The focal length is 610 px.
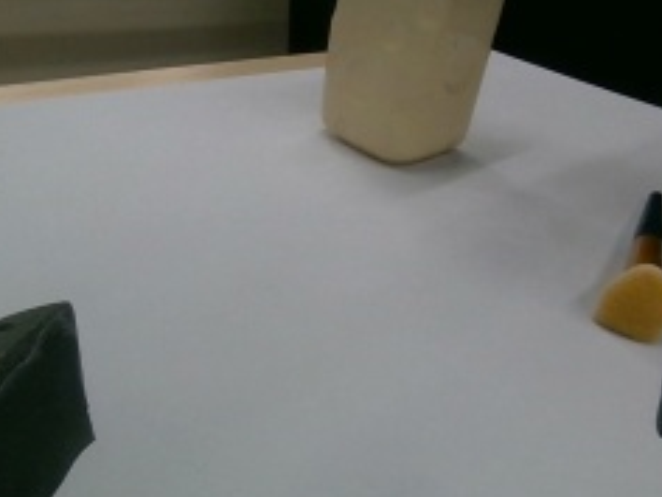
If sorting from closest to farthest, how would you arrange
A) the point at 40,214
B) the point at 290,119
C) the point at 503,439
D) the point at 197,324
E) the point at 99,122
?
the point at 503,439, the point at 197,324, the point at 40,214, the point at 99,122, the point at 290,119

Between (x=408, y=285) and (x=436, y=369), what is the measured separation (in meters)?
0.055

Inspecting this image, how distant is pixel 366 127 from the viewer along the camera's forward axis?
0.386m

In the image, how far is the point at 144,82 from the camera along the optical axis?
0.469 m

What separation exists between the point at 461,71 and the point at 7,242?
0.885 feet

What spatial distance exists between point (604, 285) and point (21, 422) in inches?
11.35

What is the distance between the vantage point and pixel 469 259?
306 mm

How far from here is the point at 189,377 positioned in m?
0.210

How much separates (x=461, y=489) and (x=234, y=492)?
7.0 centimetres

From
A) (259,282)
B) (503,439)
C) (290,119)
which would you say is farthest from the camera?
(290,119)

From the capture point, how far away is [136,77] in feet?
1.648

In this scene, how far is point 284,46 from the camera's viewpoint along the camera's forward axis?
192.5 cm

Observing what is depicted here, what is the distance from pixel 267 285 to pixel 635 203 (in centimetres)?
26.3

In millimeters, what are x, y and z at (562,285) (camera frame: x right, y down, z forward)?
(112, 18, 298)

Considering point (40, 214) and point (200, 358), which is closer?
point (200, 358)

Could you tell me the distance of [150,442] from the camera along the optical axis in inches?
7.22

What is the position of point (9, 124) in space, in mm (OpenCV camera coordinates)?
(-196, -75, 368)

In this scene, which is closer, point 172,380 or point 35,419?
point 35,419

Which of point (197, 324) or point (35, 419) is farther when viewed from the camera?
point (197, 324)

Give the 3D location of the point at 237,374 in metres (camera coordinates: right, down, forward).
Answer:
(-0.034, 0.045, 0.214)

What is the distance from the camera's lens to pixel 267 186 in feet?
1.126

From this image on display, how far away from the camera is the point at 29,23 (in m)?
1.404

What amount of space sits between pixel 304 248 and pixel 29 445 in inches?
8.71
